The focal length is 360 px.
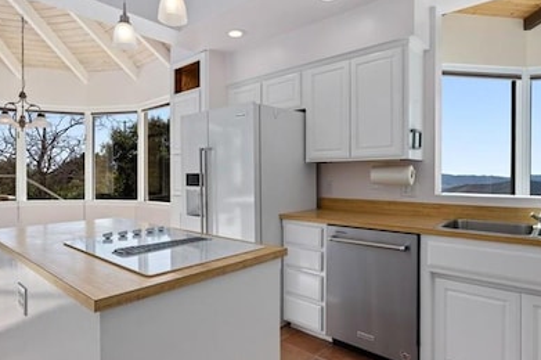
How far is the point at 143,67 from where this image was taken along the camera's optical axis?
5707mm

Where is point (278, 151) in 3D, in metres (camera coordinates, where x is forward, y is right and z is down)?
(3.02, 0.06, -0.23)

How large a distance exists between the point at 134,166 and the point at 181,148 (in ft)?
9.64

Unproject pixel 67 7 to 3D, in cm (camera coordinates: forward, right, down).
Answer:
(288, -165, -139)

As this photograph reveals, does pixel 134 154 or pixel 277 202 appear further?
pixel 134 154

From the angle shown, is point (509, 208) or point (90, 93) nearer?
point (509, 208)

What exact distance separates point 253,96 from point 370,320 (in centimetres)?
229

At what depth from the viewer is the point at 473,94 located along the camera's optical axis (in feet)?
13.1

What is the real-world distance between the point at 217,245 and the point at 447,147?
10.3 ft

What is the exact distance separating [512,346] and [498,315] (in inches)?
6.5

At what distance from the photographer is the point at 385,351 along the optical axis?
7.94ft

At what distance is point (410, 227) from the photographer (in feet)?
7.60

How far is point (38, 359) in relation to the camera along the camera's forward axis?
4.58 ft

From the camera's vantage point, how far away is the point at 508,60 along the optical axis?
3947 mm

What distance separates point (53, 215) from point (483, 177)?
19.9 feet

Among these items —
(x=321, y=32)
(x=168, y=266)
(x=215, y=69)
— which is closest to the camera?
(x=168, y=266)

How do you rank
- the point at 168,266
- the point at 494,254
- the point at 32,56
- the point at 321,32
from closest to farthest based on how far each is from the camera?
the point at 168,266
the point at 494,254
the point at 321,32
the point at 32,56

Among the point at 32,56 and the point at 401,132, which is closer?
the point at 401,132

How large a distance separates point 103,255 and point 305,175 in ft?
7.08

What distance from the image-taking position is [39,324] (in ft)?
4.47

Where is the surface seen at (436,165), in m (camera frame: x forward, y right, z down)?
(2.88, 1.28, -0.11)

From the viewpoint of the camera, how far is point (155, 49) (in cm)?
452

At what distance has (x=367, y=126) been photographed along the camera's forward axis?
9.43 ft
